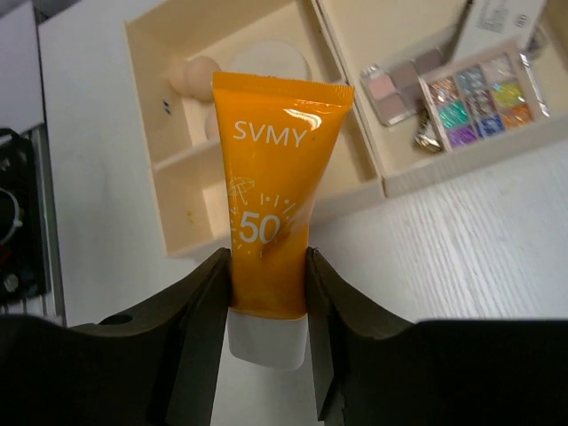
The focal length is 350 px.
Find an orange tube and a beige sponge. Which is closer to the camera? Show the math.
Orange tube: pixel (273, 195), depth ~ 11.8 cm
Beige sponge: pixel (191, 75), depth ~ 32.8 cm
Depths: 11.8 < 32.8
Answer: orange tube
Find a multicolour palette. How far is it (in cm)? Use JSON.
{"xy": [484, 98], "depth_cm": 24.6}
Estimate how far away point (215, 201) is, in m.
0.335
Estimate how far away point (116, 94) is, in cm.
40.2
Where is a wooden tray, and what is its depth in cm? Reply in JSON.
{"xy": [145, 115], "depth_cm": 29.5}
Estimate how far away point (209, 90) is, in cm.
33.5
